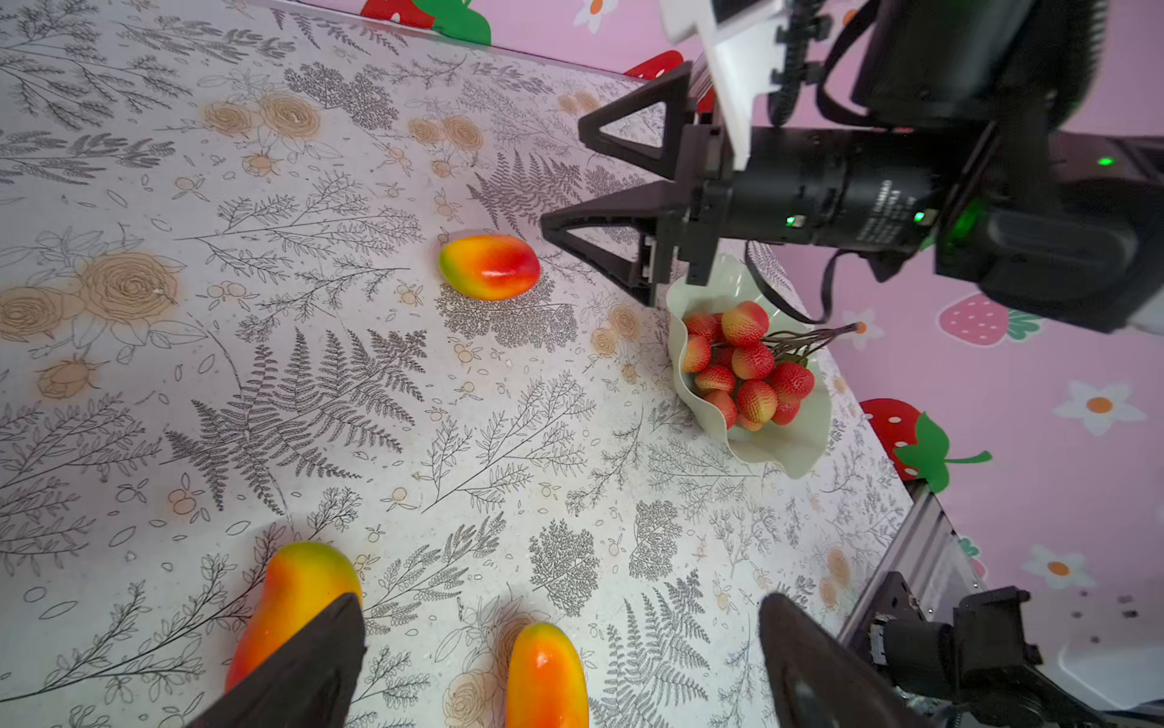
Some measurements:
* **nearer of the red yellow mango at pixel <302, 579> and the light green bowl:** the red yellow mango
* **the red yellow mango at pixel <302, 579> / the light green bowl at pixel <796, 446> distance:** 42 cm
